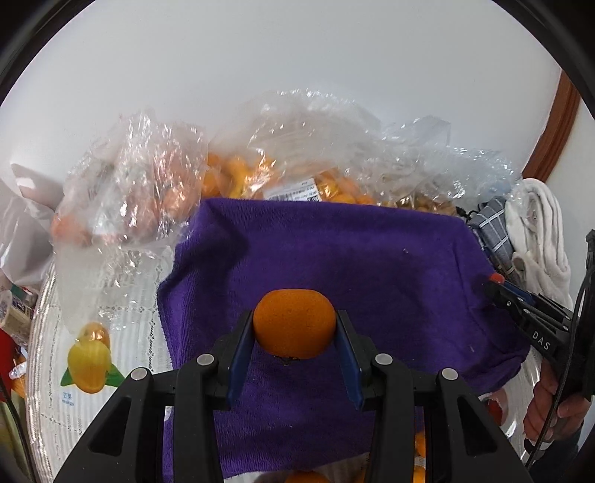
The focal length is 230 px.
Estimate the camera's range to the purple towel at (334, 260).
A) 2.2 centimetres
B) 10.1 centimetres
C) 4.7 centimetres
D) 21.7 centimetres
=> D
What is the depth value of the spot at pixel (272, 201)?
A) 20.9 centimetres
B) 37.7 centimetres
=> A
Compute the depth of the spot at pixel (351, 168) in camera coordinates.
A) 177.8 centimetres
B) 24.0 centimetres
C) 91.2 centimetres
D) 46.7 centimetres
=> B
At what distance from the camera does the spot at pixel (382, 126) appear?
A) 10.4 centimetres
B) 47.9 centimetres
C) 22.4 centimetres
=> C
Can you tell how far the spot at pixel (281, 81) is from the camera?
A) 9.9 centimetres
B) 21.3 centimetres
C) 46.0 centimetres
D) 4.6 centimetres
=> B
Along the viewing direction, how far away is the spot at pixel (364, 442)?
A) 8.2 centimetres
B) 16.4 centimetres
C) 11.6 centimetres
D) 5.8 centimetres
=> C
